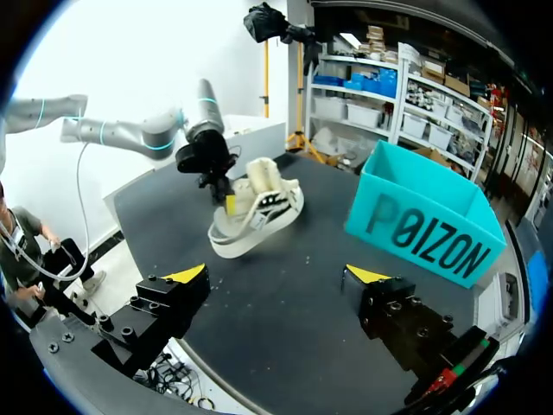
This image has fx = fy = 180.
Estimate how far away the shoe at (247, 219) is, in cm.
36.7
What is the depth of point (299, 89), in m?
1.863
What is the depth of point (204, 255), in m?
0.349
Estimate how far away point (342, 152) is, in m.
2.334
